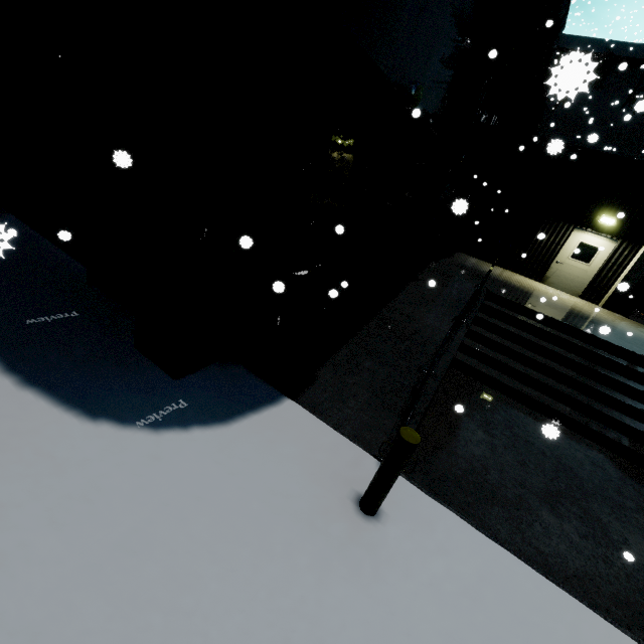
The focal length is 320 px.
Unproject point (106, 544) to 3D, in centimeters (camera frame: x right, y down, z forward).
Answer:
(-175, 181, 262)

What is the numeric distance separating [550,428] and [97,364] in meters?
5.09

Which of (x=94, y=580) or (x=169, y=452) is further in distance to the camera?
(x=169, y=452)

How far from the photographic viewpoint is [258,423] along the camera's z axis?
4227mm

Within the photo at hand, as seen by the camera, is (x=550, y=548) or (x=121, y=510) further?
(x=550, y=548)

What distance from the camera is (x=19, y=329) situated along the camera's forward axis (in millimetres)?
4398

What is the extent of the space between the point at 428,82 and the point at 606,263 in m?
10.5

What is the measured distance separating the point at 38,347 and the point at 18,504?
228 cm

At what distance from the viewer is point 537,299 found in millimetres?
10219

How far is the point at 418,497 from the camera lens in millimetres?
3959

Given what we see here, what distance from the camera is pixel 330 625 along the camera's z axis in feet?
8.52

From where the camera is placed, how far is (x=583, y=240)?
12875 millimetres

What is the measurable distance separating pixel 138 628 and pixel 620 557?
556 centimetres

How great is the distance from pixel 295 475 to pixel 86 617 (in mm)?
2002

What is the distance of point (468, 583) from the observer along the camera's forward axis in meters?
3.22

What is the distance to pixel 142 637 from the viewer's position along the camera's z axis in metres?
2.23

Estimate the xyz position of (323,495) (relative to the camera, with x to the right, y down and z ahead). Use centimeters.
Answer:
(2, 193, 358)

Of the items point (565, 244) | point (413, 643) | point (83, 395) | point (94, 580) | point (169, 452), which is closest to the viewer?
point (94, 580)

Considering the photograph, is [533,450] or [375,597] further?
[533,450]

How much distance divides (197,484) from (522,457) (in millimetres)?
5123

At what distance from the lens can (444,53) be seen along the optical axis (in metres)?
7.78

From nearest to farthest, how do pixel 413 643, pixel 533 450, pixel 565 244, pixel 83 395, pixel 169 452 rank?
pixel 413 643 → pixel 169 452 → pixel 83 395 → pixel 533 450 → pixel 565 244

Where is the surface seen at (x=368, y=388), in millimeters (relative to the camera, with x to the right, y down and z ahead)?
(782, 1118, 5379)
